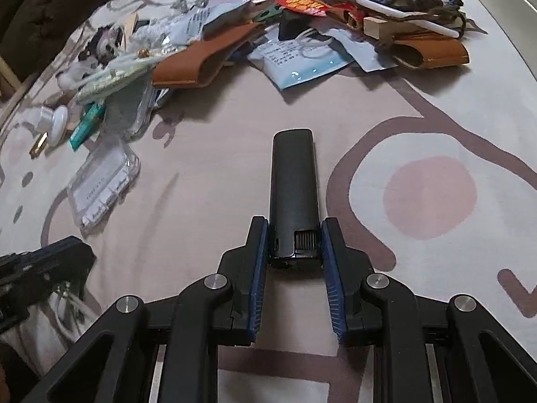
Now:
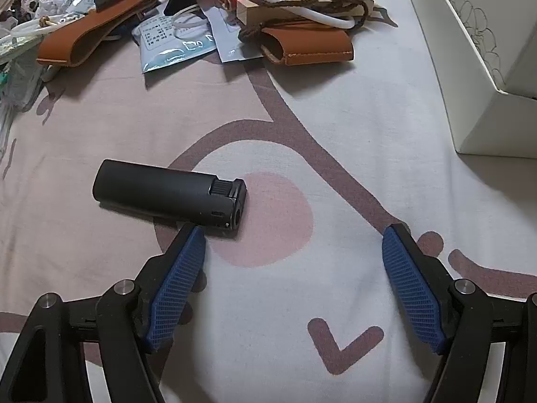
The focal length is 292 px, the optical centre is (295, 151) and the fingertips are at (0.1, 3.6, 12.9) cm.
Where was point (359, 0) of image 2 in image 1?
[457, 12]
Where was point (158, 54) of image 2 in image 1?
[291, 72]
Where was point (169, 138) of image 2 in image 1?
[330, 141]
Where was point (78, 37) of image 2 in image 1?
[203, 58]
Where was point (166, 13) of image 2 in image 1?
[280, 38]
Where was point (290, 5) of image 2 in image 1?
[415, 19]
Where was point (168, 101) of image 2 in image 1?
[317, 111]
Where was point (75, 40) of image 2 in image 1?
[201, 61]
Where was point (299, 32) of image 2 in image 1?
[425, 42]
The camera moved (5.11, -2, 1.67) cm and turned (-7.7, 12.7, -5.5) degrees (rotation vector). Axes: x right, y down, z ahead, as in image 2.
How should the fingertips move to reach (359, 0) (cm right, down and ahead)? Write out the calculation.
In image 1: (457, 12)
Lens distortion: too large to triangulate
Estimated depth: about 16.9 cm
Right of the camera: about 4.2 cm
Down from the camera: about -9.9 cm
Offset = (right, down, depth) - fingertips = (4.2, -9.9, 16.9) - (0.1, 3.6, 12.9) = (4.1, -13.5, 4.0) cm
Would the fingertips close on that exact spot? no
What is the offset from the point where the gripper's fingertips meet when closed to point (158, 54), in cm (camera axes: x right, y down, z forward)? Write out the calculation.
In image 1: (291, 72)
Lens distortion: too large to triangulate
Estimated depth: about 16.9 cm
Right of the camera: about -9.0 cm
Down from the camera: about -6.4 cm
Offset = (right, down, depth) - fingertips = (-9.0, -6.4, 16.9) - (0.1, 3.6, 12.9) = (-9.1, -10.0, 4.0) cm
Would the fingertips close on that exact spot? no
